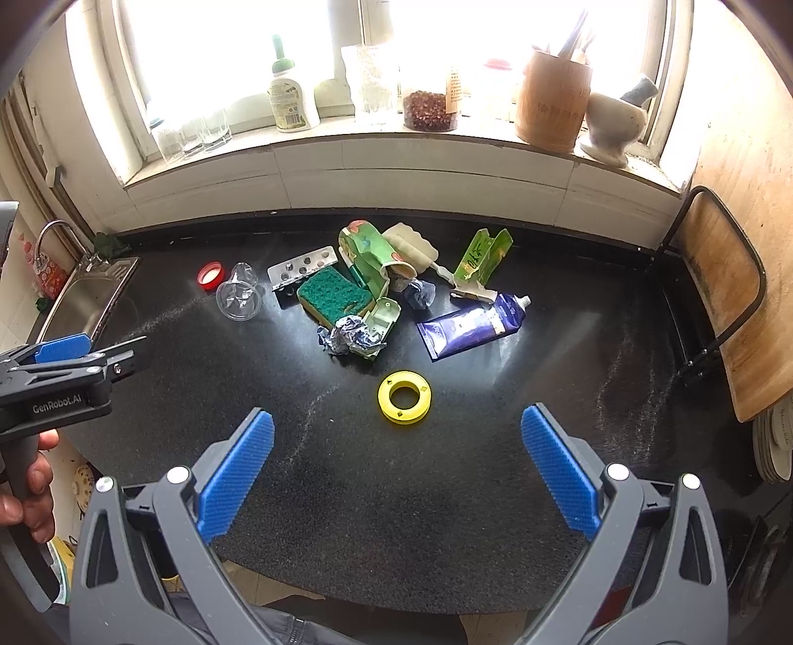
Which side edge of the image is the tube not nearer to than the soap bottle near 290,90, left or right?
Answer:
Left.
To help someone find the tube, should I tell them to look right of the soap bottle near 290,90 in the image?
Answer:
Yes.
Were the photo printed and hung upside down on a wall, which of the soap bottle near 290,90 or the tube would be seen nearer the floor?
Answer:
The soap bottle.
